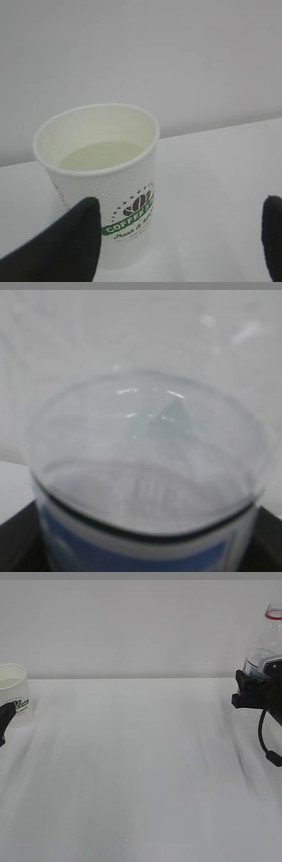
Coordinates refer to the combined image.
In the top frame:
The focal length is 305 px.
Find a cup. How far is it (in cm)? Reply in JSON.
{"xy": [104, 187], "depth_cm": 18.9}
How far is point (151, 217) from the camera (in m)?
0.258
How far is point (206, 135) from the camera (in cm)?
41.8
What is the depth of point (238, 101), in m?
0.437
